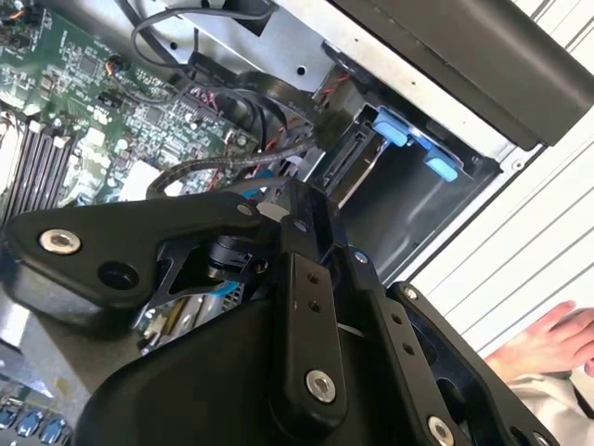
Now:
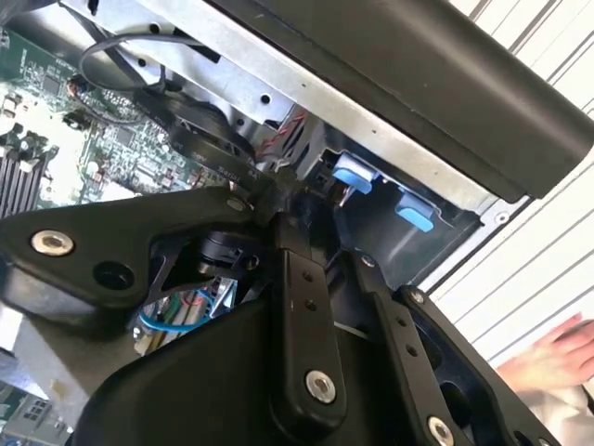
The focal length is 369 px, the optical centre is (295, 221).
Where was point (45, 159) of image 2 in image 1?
[75, 137]
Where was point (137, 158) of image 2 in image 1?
[164, 137]
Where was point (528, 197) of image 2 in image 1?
[541, 145]
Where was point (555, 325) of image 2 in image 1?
[548, 310]
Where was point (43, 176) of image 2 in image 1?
[72, 153]
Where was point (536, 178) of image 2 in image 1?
[549, 127]
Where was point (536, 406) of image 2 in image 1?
[529, 397]
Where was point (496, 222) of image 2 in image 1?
[513, 169]
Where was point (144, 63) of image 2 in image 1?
[175, 46]
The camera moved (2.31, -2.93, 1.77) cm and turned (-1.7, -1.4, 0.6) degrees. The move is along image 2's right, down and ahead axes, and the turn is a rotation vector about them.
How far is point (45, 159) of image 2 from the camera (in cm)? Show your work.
Same point in image 1: (75, 137)
Lens distortion: small
Without the rotation = (75, 137) rotated by (1.7, 1.4, -0.6) degrees = (85, 129)
Disparity in x = 85 - 45 = 40 px
Pixels from centre = 85 - 295 = -210 px
Depth = (focal length * move right - pixels from centre * move ahead) / disparity = (369 * 2.31 - (-210) * 1.77) / 40 = (852.39 - (-371.7)) / 40 = 1224.09 / 40 = 30.6 cm
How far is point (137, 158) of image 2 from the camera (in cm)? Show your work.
Same point in image 1: (164, 137)
Lens distortion: small
Without the rotation = (164, 137) rotated by (1.7, 1.4, -0.6) degrees = (172, 127)
Disparity in x = 172 - 137 = 35 px
Pixels from centre = 172 - 295 = -123 px
Depth = (focal length * move right - pixels from centre * move ahead) / disparity = (369 * 2.31 - (-123) * 1.77) / 35 = (852.39 - (-217.71)) / 35 = 1070.1 / 35 = 30.6 cm
